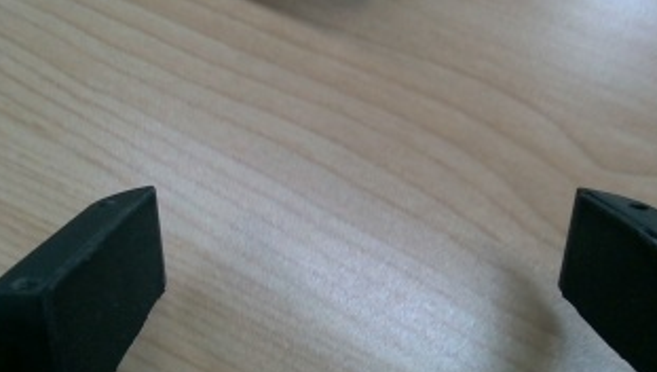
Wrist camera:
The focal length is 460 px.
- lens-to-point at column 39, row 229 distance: 113 millimeters
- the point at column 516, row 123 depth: 130 millimeters
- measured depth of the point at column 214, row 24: 150 millimeters
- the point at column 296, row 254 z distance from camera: 110 millimeters
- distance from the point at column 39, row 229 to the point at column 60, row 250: 59 millimeters
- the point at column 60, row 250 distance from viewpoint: 65 millimeters
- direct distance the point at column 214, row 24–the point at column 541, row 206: 113 millimeters
